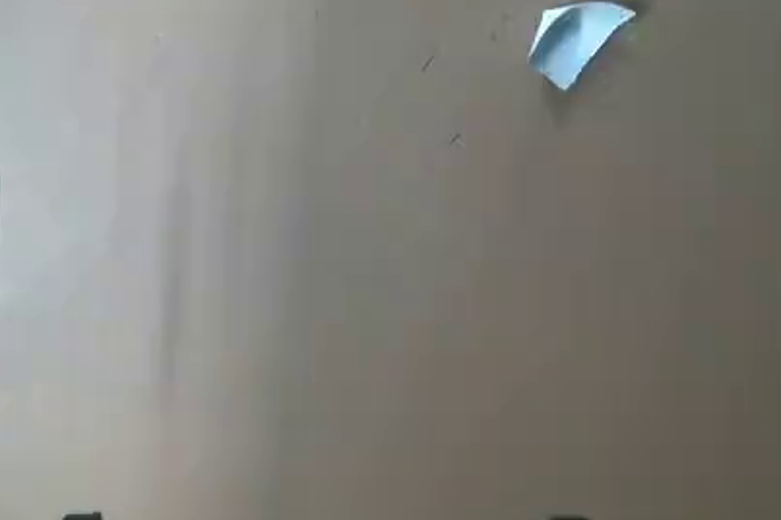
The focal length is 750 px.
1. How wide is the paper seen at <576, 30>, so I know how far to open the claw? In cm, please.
~6.1 centimeters
